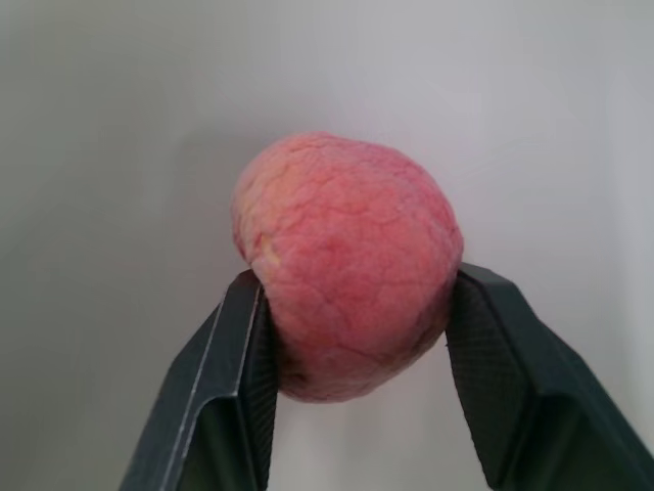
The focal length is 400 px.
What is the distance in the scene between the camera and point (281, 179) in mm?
78

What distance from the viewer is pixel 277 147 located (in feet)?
0.282

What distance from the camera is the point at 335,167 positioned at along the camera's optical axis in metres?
0.077

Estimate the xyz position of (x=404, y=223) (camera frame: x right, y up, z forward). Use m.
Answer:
(0.015, 0.004, 0.074)

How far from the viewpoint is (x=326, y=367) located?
0.074 m

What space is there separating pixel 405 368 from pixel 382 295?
20 millimetres

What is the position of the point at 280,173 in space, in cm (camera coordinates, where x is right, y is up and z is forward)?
(-0.8, 1.4, 7.9)

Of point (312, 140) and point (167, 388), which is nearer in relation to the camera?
point (167, 388)

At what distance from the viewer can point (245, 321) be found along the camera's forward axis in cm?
6.7

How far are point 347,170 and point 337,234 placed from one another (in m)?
0.014

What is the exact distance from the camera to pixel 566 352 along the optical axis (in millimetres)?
64

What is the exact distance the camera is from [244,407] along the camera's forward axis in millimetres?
61

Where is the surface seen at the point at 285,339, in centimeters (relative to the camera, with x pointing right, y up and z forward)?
(-0.7, -1.7, 7.3)

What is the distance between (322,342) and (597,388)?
0.043 meters

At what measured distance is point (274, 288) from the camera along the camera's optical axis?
0.072m

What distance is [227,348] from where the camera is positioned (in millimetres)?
64

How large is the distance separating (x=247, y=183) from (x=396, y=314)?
40 millimetres
